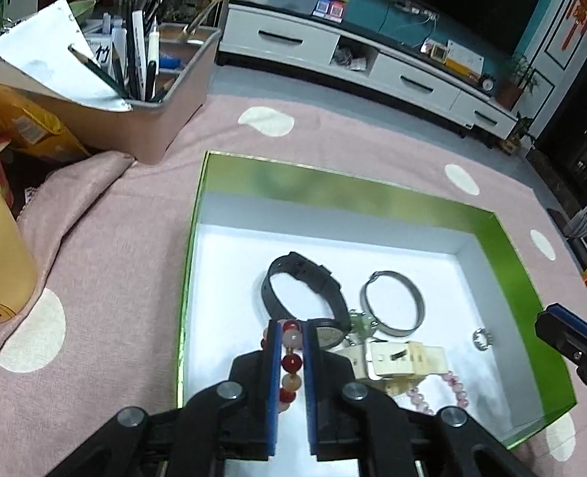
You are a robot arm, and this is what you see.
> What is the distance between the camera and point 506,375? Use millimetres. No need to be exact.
227
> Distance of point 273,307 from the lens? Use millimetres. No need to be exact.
202
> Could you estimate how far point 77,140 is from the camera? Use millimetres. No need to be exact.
241
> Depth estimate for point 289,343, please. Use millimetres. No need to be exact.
122
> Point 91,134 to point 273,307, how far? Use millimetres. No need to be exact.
231
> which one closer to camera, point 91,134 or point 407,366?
point 407,366
